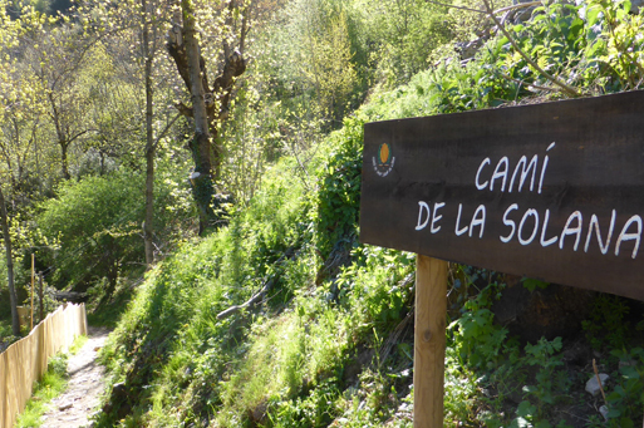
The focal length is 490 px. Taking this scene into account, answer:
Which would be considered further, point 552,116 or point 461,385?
point 461,385

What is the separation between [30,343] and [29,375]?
0.57 metres

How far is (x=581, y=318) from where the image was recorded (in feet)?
8.70

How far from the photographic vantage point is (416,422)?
2253 millimetres

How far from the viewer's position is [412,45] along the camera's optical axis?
18711 millimetres

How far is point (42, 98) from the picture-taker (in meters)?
20.5

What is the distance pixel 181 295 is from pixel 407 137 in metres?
6.28

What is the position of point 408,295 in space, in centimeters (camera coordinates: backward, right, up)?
(-361, 64, -60)

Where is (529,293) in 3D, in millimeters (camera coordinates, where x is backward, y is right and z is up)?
(-2766, 1173, -447)

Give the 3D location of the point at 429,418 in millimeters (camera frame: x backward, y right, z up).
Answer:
(-2215, 489, -924)

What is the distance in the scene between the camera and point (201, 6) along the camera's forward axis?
12.1 meters

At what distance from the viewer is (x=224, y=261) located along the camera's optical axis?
7511 mm

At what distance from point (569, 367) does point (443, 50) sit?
7269 mm

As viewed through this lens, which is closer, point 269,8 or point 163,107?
point 163,107

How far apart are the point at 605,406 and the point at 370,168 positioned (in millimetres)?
1535

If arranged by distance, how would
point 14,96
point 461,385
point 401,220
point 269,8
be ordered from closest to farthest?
1. point 401,220
2. point 461,385
3. point 14,96
4. point 269,8

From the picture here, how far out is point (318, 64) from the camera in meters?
22.4

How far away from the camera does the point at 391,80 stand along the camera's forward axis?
18422mm

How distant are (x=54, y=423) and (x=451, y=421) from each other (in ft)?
24.4

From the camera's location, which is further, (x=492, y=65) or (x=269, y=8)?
(x=269, y=8)

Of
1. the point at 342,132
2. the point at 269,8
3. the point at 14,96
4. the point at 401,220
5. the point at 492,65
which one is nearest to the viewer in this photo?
the point at 401,220

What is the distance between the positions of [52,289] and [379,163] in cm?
1805

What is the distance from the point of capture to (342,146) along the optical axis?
555 centimetres
